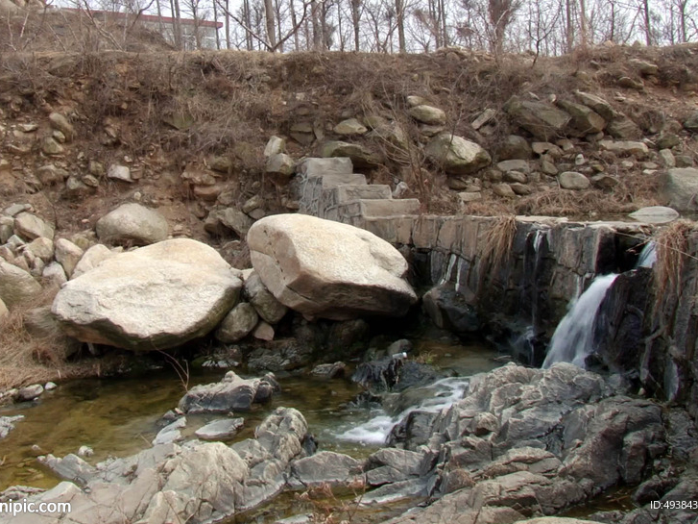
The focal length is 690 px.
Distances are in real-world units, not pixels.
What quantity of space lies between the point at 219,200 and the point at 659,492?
8296 mm

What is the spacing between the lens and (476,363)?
5.57m

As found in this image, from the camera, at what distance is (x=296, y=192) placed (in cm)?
1028

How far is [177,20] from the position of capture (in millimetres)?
16307

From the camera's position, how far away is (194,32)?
16.6 m

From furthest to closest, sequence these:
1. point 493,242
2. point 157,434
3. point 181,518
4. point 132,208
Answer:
point 132,208 > point 493,242 > point 157,434 > point 181,518

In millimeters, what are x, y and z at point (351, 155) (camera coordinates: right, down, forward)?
(45, -1557, 10066)

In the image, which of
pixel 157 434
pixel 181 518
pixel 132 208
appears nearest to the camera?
pixel 181 518

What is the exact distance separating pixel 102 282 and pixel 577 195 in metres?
6.39

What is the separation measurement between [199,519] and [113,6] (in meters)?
15.1

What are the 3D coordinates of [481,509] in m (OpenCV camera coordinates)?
(0.54, 1.00, 2.76)

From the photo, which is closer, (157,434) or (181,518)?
(181,518)

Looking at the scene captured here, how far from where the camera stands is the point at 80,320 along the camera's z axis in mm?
5919

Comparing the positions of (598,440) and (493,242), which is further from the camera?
(493,242)

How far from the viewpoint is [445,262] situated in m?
6.93

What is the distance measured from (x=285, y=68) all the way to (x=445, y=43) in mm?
4172

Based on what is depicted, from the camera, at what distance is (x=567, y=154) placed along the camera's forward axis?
10.2 meters

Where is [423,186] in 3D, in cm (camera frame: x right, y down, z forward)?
(99, -100, 909)

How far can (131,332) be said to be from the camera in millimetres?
5964

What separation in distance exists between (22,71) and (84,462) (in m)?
8.22

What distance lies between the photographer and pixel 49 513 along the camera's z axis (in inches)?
127

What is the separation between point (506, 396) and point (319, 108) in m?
7.92

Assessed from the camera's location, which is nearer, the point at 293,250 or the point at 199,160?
the point at 293,250
